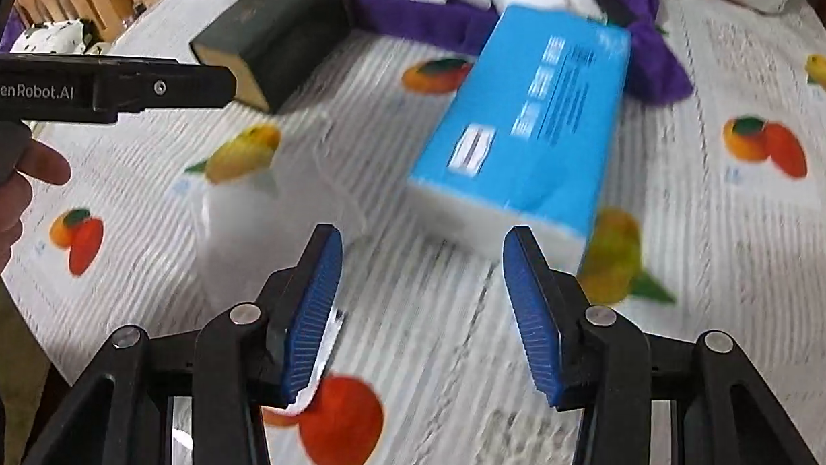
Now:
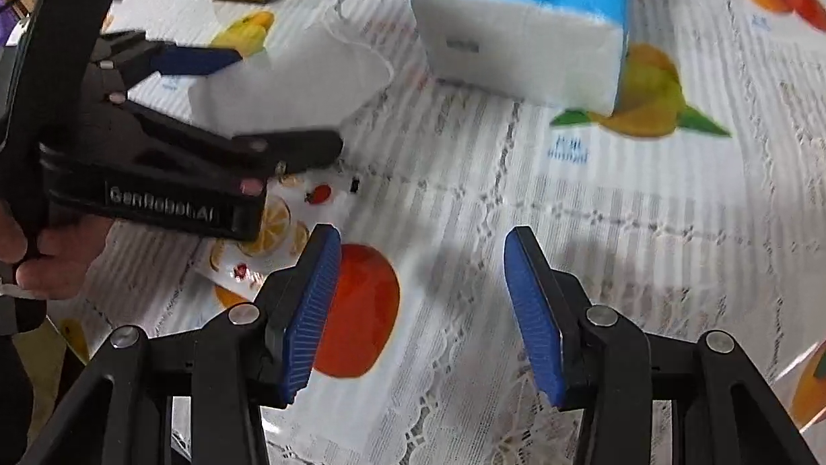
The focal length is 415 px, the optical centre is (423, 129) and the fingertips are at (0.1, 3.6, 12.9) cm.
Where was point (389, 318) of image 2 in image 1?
[373, 436]
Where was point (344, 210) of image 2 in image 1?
[341, 346]
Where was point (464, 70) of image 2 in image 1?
[449, 234]
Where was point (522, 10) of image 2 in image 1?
[501, 217]
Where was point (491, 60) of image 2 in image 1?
[472, 236]
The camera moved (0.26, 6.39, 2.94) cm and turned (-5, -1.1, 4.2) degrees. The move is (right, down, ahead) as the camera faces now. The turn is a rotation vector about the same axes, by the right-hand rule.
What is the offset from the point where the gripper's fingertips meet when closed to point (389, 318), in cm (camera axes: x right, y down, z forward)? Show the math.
Match in image 1: (373, 436)
Lens distortion: too large to triangulate
Depth by eye ≈ 14.1 cm
Right of the camera ≈ -1.2 cm
Down from the camera ≈ 6.9 cm
Offset = (right, down, depth) − fingertips = (-1.2, 6.9, 14.1) − (0.1, 3.6, 12.9) = (-1.3, 3.3, 1.2) cm
Would closing now pinch that exact spot? no
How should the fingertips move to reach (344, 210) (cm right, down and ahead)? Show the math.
Match in image 1: (341, 346)
Lens distortion: too large to triangulate
Depth by eye ≈ 17.1 cm
Right of the camera = (x − centre x) × depth ÷ focal length = (344 − 423) × 17.1 ÷ 415 = -3.3 cm
Down from the camera = (y − centre y) × depth ÷ focal length = (210 − 129) × 17.1 ÷ 415 = 3.3 cm
Offset = (right, down, depth) − fingertips = (-3.3, 3.3, 17.1) − (0.1, 3.6, 12.9) = (-3.4, -0.3, 4.2) cm
Would closing now pinch that exact spot? no
